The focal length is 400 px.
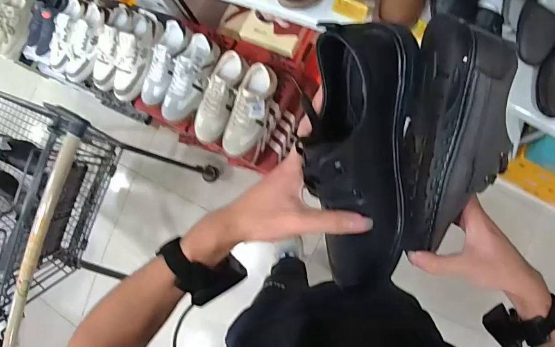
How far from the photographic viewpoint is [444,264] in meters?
0.368

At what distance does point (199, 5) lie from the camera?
53.49 inches

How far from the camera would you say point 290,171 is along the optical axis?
37.7 cm

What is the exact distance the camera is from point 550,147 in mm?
935

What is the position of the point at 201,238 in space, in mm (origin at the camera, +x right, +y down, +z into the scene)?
(-74, 63, 378)

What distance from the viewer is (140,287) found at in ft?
1.221

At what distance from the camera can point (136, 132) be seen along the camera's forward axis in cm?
154.3

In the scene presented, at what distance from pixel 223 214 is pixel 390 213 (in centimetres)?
16.5

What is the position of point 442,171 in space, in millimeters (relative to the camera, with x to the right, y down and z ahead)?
(152, -1, 343)

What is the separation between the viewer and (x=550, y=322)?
1.073 feet

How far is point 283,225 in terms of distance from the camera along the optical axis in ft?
1.198

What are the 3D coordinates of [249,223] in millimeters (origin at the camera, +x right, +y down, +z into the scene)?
(-26, 48, 376)

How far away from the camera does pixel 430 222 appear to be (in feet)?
1.186

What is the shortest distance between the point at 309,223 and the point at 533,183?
3.946ft
